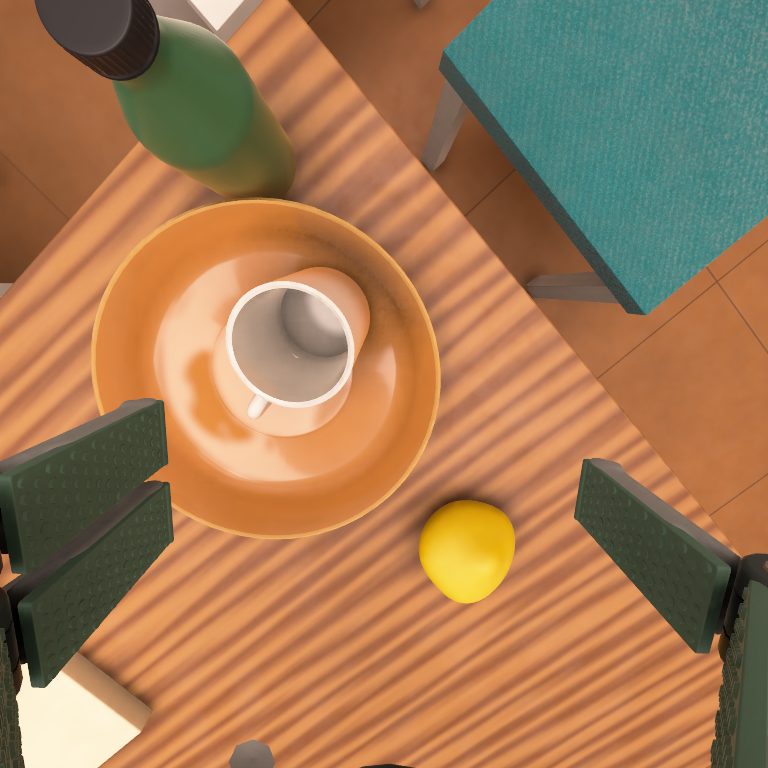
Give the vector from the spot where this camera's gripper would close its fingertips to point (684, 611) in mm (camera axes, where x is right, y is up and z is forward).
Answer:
(84, -22, -57)

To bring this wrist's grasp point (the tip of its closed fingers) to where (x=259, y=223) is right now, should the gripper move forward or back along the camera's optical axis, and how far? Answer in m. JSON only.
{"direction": "forward", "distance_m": 0.140}

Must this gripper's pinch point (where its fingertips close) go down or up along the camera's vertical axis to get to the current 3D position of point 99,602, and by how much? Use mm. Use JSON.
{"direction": "down", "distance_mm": 28}

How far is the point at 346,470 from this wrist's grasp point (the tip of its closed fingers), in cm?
20.9

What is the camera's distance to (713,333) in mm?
1111

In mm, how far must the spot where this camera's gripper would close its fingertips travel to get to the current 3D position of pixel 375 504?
177

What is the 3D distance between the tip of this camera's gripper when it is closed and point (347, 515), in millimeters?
189

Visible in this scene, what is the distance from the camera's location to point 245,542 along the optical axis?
1.360ft

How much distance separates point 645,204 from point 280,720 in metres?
0.788

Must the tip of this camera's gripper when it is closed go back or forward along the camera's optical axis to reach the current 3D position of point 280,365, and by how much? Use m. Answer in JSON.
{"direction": "forward", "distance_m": 0.147}

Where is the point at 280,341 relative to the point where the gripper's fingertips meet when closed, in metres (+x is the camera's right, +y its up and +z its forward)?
(-0.080, 0.073, 0.169)

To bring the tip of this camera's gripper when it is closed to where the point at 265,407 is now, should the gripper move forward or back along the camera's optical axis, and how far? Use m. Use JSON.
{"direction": "forward", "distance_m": 0.151}

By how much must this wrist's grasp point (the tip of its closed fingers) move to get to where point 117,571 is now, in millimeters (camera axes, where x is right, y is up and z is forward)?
(-83, -22, -33)

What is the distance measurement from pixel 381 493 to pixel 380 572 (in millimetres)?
128

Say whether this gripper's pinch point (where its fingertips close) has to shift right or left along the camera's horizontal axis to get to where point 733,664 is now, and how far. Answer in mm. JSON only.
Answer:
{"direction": "right", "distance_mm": 75}

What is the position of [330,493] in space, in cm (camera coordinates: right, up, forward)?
(-4.6, -9.5, 36.9)

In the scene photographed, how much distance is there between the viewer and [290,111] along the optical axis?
33.1 centimetres

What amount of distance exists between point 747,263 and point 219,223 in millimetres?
1301

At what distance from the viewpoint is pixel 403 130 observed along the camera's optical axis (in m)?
1.003

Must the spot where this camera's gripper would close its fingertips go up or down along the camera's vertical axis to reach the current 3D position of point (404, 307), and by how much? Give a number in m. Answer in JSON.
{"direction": "up", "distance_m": 0.097}
